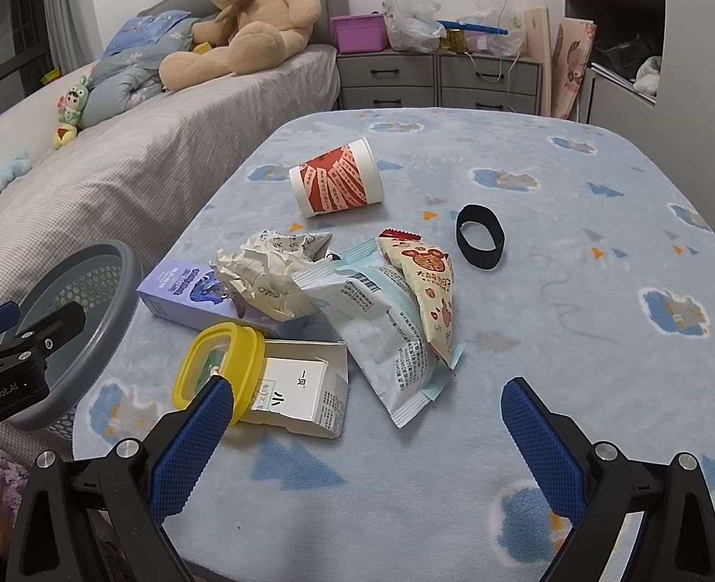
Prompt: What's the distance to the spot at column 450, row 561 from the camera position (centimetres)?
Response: roughly 12.4 centimetres

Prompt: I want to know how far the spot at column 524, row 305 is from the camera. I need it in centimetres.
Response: roughly 23.0 centimetres

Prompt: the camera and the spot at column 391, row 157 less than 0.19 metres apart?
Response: no

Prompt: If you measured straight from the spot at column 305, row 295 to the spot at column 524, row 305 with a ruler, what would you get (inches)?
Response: roughly 6.3 inches

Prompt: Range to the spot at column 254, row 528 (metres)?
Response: roughly 0.146 metres

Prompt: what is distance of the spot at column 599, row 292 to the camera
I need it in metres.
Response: roughly 0.225 metres

